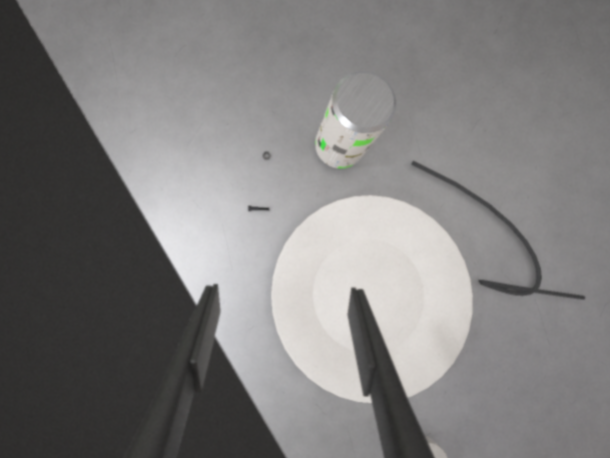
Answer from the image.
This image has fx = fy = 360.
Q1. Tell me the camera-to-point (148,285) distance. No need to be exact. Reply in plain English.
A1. The camera is 1286 mm from point (148,285).

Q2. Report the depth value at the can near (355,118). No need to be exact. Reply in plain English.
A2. Looks like 358 mm.

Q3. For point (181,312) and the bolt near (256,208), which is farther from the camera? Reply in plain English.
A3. Point (181,312), by depth.

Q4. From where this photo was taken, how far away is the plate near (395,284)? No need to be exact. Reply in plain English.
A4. Around 460 mm.

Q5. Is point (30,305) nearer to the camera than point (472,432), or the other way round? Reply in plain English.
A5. Point (472,432) is the nearer one.

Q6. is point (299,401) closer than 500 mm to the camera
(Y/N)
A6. Y

